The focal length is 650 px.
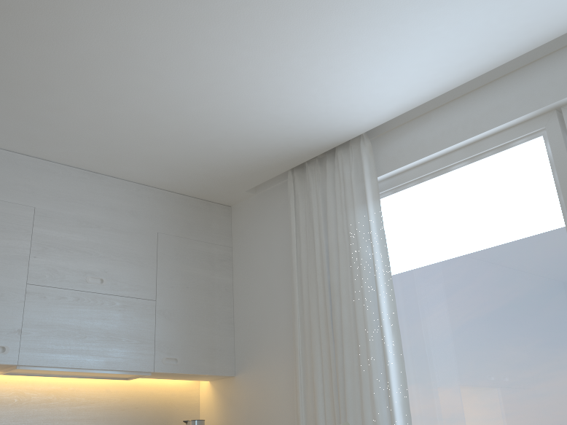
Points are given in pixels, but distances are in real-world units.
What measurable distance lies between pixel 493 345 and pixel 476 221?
1.91 feet

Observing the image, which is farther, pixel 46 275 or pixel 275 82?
pixel 46 275

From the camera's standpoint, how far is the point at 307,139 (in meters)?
3.64

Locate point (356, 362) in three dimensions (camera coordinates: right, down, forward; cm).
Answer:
(37, 76, 336)

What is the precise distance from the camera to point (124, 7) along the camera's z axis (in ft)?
8.05

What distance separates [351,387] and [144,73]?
185 centimetres

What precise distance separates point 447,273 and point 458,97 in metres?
0.89

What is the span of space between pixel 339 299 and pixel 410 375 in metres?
0.52

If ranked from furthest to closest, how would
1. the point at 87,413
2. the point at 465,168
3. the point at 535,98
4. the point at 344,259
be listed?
the point at 87,413 → the point at 344,259 → the point at 465,168 → the point at 535,98

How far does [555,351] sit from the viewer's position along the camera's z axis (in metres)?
2.81

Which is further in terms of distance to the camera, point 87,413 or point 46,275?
point 87,413

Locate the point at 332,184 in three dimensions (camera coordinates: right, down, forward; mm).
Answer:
(287, -167, 3778)

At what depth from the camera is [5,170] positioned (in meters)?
3.51

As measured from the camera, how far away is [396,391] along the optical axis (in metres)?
3.18

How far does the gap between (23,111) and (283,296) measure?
72.6 inches

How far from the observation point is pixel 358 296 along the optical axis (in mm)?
3431

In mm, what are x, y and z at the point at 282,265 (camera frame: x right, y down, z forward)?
(-8, 328, 4049)

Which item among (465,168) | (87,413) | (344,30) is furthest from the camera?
(87,413)

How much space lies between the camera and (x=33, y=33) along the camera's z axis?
101 inches

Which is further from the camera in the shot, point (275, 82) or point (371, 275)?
point (371, 275)

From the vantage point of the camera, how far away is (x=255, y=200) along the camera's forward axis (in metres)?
4.38

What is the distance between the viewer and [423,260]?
3.38 meters

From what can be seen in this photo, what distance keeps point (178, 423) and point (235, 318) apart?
2.48 feet
